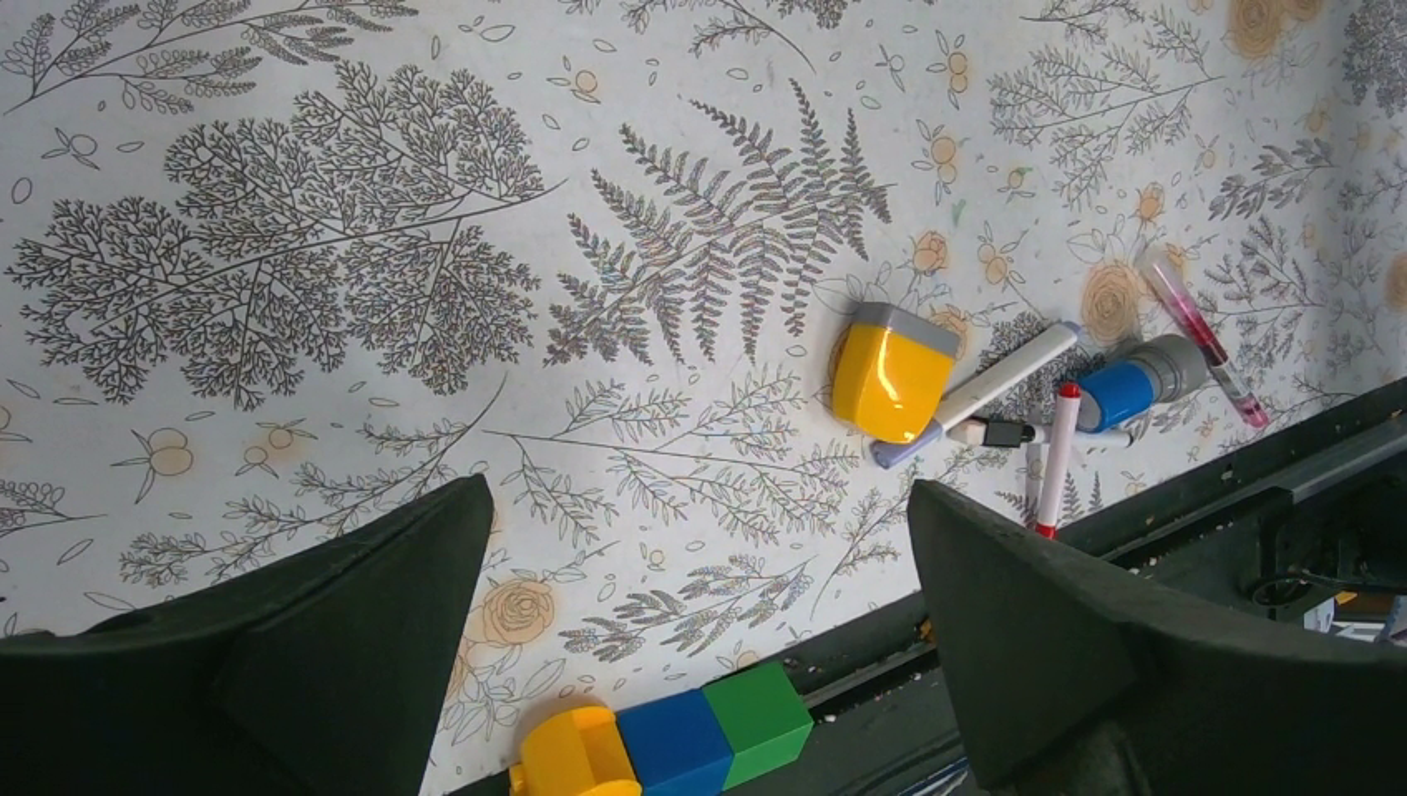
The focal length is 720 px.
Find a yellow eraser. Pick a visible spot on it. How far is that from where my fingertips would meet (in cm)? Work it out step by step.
Where the fingertips would meet: pixel (696, 496), depth ≈ 14.9 cm
Yellow eraser: pixel (901, 349), depth ≈ 28.7 cm
Forward = object depth − fingertip depth = 28.7 − 14.9 = 13.8 cm
Right of the fingertips ≈ 8.1 cm
Down from the fingertips ≈ -4.2 cm
Straight-line distance = √(forward² + right² + down²) = √(13.8² + 8.1² + (-4.2)²) = 16.5 cm
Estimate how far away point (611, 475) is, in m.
0.273
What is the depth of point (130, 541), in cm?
21.8
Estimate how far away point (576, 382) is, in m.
0.263
